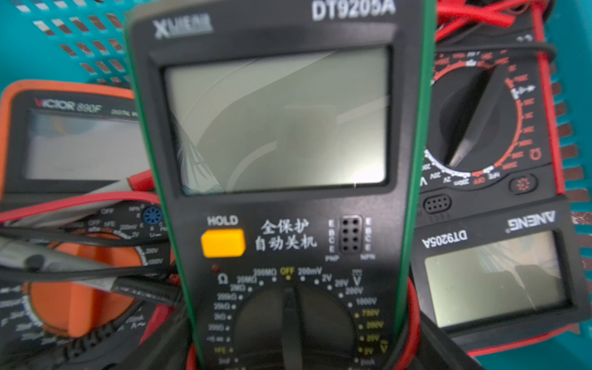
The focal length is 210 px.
**For the fingers to point straight at the fragile display seen at (275,118), how much horizontal and vertical travel is needed? I need it in cm. Positive means right and down.**
(-0.5, -7.8)

